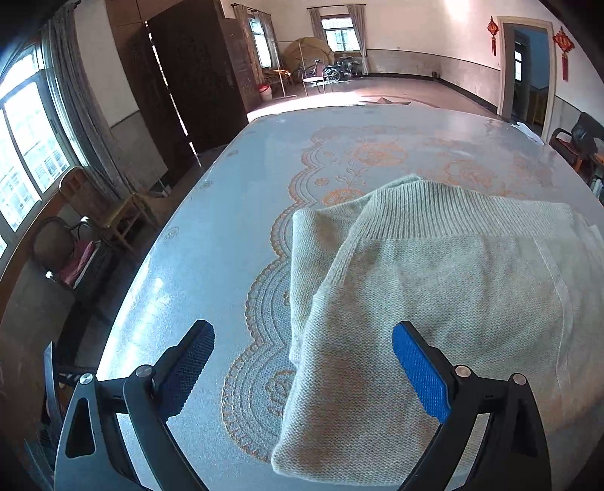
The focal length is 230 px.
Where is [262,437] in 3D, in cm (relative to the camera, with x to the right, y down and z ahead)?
(-2.6, 12.2, 12.0)

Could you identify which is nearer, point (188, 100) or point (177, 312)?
point (177, 312)

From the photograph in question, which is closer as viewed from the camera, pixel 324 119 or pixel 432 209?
pixel 432 209

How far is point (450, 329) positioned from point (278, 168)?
31.4 cm

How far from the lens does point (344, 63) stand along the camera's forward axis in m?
4.521

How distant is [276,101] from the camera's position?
398.4cm

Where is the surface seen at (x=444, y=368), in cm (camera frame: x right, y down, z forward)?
(5.4, 4.2, 6.9)

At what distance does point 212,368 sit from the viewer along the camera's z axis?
159 millimetres

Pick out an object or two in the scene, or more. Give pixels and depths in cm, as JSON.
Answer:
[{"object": "beige knitted sweater", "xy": [433, 295], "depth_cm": 14.0}, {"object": "table", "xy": [196, 264], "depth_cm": 23.7}]

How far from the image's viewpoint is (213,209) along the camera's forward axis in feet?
0.995

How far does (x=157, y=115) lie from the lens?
195.2cm

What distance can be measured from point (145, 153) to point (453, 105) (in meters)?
4.691

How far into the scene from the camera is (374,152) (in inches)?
12.78

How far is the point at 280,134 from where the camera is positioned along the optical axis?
0.447m

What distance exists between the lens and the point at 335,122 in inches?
17.50

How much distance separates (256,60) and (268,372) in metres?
5.884

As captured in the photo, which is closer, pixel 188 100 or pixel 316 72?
pixel 188 100

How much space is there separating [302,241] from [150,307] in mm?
179
